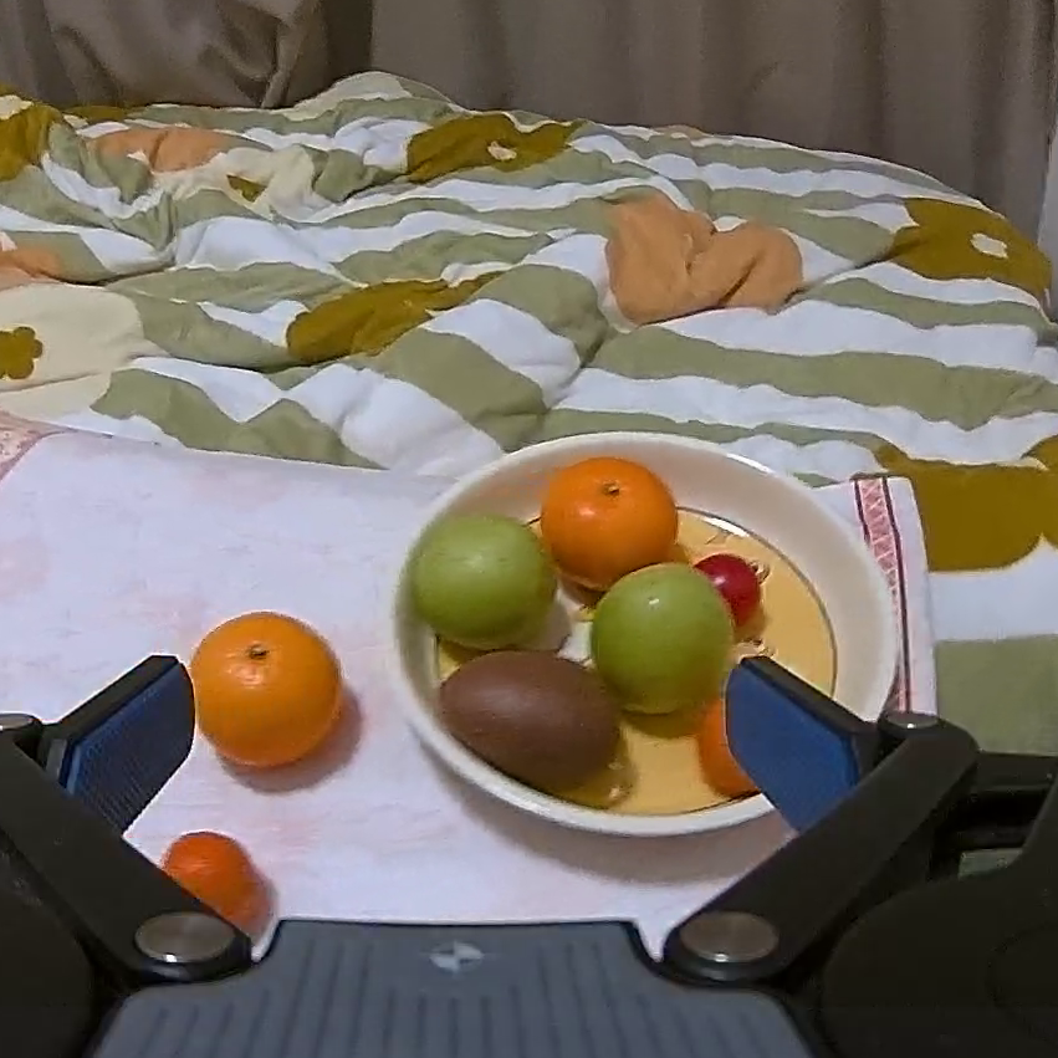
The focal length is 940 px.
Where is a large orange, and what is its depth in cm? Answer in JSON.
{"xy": [264, 674], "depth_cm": 31.8}
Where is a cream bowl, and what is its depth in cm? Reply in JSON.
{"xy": [705, 478], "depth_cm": 41.2}
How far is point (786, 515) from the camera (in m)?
0.391
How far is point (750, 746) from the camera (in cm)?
12.5
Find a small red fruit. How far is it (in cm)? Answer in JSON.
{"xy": [747, 584], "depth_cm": 35.5}
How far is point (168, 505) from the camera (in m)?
0.455
